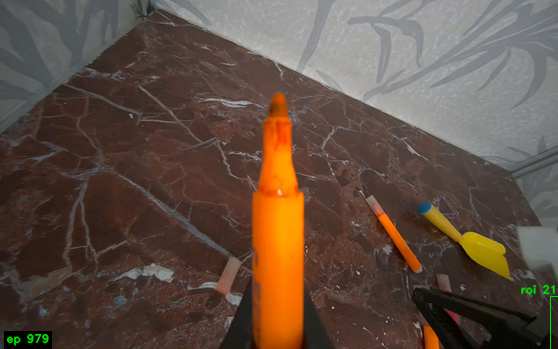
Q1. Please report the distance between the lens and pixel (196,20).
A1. 47.6 centimeters

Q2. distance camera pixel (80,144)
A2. 25.0 centimeters

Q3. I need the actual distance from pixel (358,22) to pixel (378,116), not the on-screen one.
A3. 21.5 centimeters

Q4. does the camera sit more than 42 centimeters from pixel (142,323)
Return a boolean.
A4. False

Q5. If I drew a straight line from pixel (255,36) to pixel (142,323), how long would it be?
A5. 54.9 centimeters

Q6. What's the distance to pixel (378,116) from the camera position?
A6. 53.2 centimeters

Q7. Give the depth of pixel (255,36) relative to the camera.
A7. 48.8 centimeters

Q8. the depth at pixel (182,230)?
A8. 24.2 centimeters

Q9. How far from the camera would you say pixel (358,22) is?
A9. 44.0 centimeters

